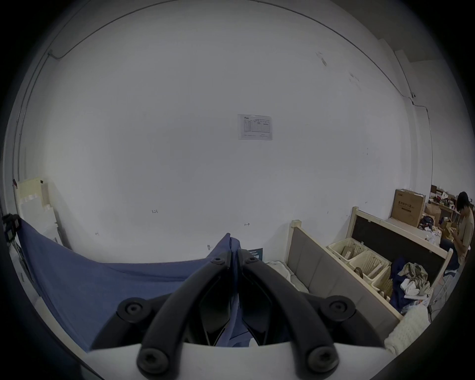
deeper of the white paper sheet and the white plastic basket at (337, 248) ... The white plastic basket
